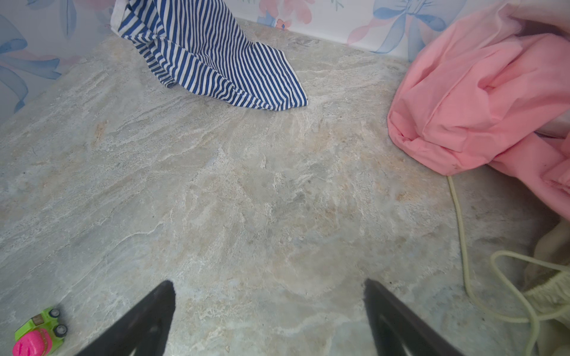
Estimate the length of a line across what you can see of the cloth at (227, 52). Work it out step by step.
Real span: about 29.3 cm
Edge pixels: (110, 20), (294, 71)
Span in the image = sqrt((294 - 110)^2 + (71 - 20)^2) = 191 px
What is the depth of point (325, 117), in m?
0.364
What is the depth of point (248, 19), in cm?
51.8
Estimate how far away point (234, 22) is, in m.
0.389
